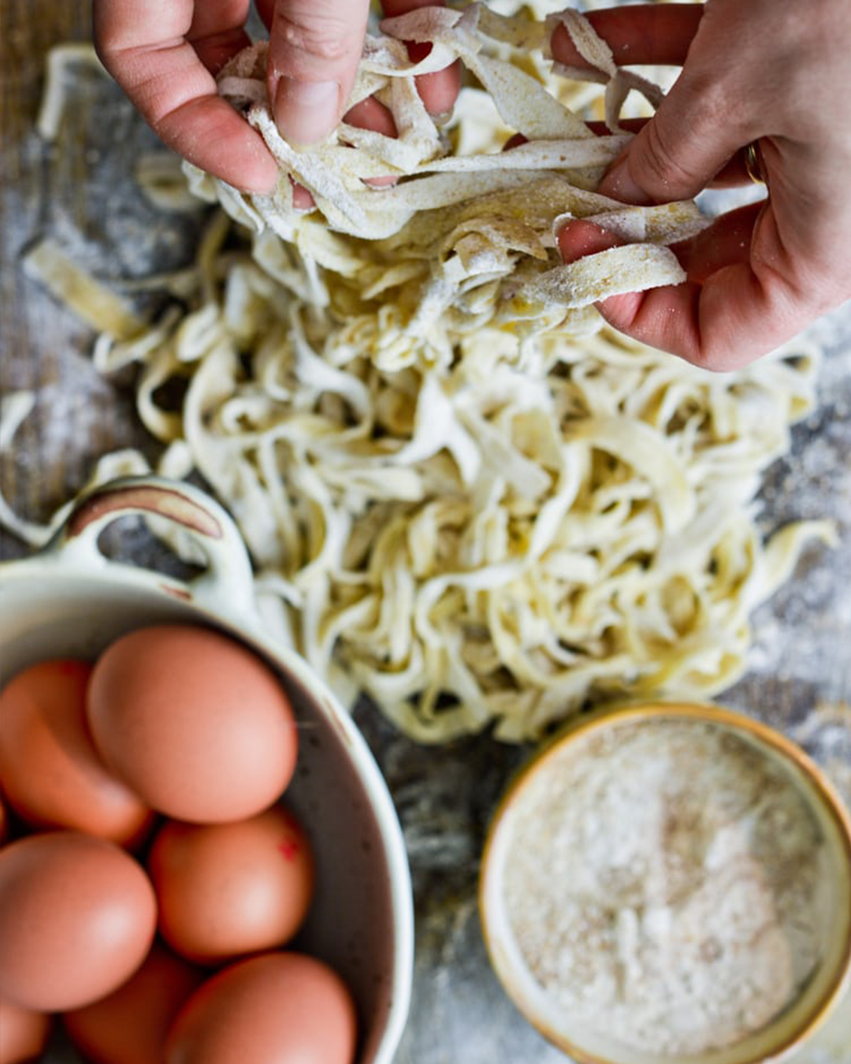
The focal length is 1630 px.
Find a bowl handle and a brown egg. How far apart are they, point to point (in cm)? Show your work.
Bowl handle: pixel (180, 511), depth ≈ 39.7 cm
Brown egg: pixel (193, 723), depth ≈ 40.6 cm
Gap in the image plane ≈ 5.3 cm
Depth gap = 40.6 - 39.7 = 0.9 cm
Total distance = √(gap in the image plane² + depth gap²) = √(5.3² + 0.9²) = 5.4 cm
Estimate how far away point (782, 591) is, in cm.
50.2
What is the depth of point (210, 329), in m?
0.482
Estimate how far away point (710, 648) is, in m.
0.475
